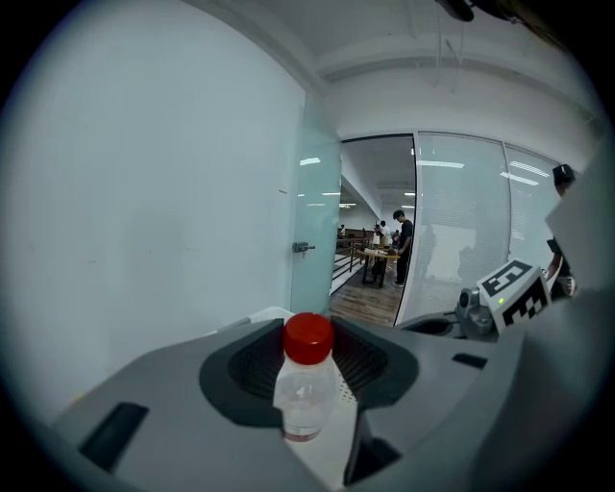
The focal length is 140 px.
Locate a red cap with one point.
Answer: <309, 339>
